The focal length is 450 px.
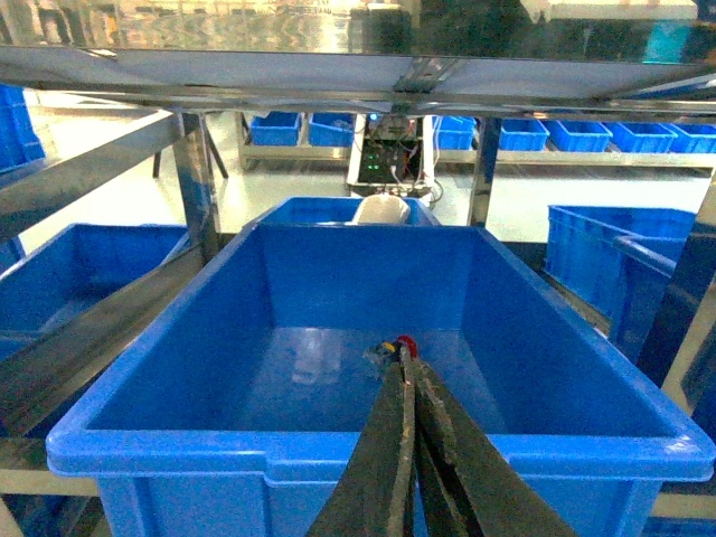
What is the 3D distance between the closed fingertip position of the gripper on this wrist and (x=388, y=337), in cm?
60.2

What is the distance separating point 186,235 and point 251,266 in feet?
2.115

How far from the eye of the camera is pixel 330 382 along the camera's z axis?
1.929ft

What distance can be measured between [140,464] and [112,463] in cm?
1.4

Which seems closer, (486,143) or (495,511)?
(495,511)

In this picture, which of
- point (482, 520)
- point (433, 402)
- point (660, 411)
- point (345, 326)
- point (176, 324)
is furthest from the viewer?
point (345, 326)

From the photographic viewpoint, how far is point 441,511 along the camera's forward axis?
7.5 centimetres

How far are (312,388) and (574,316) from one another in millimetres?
329

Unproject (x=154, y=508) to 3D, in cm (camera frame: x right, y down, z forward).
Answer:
(-11.5, 12.5, 24.2)

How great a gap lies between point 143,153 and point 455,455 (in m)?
0.904

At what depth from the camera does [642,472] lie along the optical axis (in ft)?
0.747

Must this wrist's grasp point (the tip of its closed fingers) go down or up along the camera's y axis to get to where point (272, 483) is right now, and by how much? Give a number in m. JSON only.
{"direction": "down", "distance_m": 0.078}

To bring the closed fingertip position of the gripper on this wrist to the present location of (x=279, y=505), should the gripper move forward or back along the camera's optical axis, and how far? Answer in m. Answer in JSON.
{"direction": "forward", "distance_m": 0.137}

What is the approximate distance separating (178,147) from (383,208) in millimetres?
480

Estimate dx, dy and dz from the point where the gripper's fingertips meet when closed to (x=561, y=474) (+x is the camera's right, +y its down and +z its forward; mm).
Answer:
(89, 78, 127)

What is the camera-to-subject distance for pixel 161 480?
233mm

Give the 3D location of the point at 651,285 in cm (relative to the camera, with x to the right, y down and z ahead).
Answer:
(37.5, 1.1, 59.4)

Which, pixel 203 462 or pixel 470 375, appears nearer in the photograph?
pixel 203 462

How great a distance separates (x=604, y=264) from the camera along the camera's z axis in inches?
32.98

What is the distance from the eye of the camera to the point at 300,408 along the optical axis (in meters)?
0.536

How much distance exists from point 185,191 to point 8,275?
15.68 inches

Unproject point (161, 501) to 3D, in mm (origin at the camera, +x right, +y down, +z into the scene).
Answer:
(-110, 120, 240)

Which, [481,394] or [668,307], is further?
[481,394]

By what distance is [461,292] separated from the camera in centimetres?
70.1

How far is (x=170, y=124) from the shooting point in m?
0.929

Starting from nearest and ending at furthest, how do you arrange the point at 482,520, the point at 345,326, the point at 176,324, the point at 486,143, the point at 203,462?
the point at 482,520
the point at 203,462
the point at 176,324
the point at 345,326
the point at 486,143

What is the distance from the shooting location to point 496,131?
974 mm
